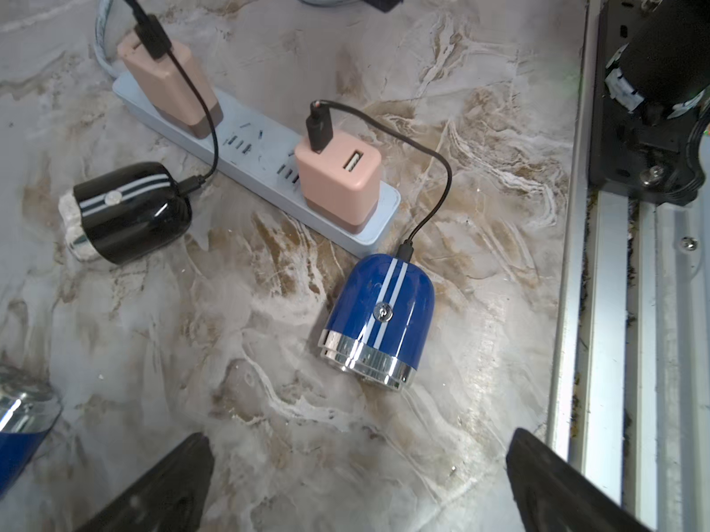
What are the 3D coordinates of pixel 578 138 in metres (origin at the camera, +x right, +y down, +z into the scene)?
(0.183, -0.097, 0.245)

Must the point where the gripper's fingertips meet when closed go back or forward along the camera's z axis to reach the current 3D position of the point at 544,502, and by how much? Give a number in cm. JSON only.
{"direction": "back", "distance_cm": 2.2}

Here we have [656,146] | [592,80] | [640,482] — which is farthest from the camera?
[592,80]

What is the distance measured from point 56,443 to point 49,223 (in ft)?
0.470

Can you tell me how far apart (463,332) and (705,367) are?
0.500ft

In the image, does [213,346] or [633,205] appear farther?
[633,205]

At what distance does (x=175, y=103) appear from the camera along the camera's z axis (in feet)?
0.609

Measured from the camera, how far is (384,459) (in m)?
0.166

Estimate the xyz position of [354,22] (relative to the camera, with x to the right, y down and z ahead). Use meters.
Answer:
(0.000, -0.216, 0.291)

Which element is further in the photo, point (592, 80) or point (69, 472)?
point (592, 80)

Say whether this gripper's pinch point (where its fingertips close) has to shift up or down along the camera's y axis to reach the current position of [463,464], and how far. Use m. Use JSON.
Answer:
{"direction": "down", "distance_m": 0.052}

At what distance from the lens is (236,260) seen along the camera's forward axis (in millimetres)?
209

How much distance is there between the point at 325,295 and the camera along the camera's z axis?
0.199 m

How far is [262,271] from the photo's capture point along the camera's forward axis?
206 millimetres

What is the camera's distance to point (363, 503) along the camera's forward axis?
0.521 ft

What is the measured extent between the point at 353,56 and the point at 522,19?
17.1 cm

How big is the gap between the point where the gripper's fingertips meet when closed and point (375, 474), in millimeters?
91

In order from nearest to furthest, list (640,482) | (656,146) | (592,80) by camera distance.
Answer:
(640,482) < (656,146) < (592,80)

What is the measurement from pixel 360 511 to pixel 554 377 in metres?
0.137

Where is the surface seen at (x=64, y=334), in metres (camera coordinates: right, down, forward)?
(-0.185, 0.041, 0.191)

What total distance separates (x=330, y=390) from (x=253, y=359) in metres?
0.052

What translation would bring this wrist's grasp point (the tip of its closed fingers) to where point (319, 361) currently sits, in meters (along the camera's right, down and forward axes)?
(-0.024, 0.003, 0.092)

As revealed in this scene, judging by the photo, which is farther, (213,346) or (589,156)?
(589,156)

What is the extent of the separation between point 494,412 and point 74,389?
253 mm

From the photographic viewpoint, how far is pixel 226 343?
189 millimetres

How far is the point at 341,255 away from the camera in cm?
21.0

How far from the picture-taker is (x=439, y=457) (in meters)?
0.166
